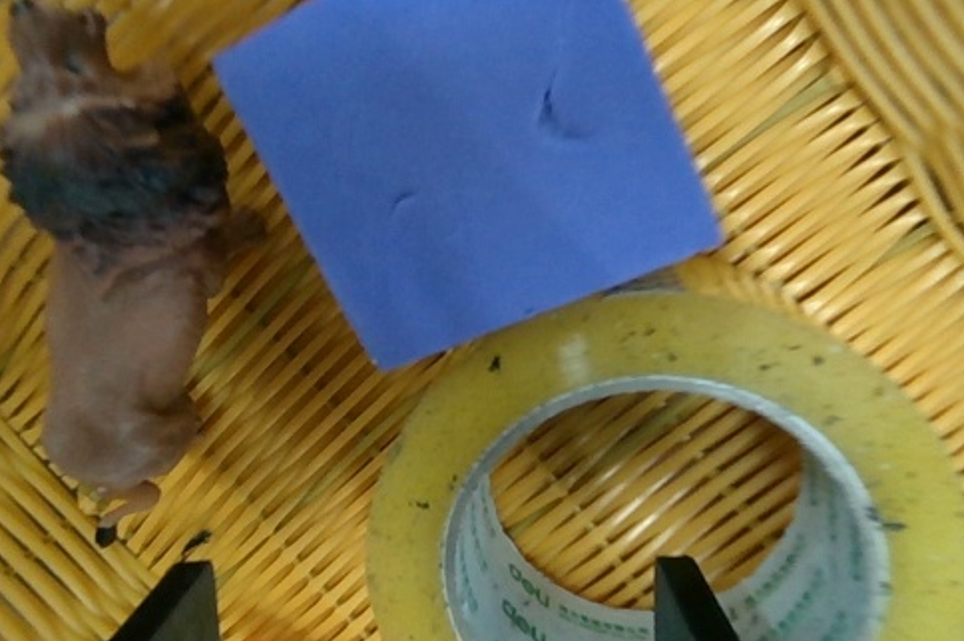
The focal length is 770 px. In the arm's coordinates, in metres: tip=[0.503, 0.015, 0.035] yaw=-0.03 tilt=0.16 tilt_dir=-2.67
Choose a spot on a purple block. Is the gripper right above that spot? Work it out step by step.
Purple block: pixel (459, 120)
Spot straight below the gripper: (437, 572)
Offset right in the image ~ 0.012 m
Offset up in the image ~ 0.093 m
Image right, in the arm's axes = (cos(yaw), sin(yaw)) = (cos(-0.03), sin(-0.03)) = (1.000, -0.030)
Image up, in the arm's axes = (-sin(yaw), cos(yaw)) = (0.030, 1.000)
Move = offset right * image right + offset up * image up = 0.012 * (1.000, -0.030) + 0.093 * (0.030, 1.000) = (0.015, 0.093) m
Goal = tip + move = (0.503, 0.015) + (0.015, 0.093) = (0.518, 0.108) m
Length of the move = sqrt(0.015**2 + 0.093**2) = 0.094 m
Lined up (within 0.02 m)? 0.094 >= 0.02, so no
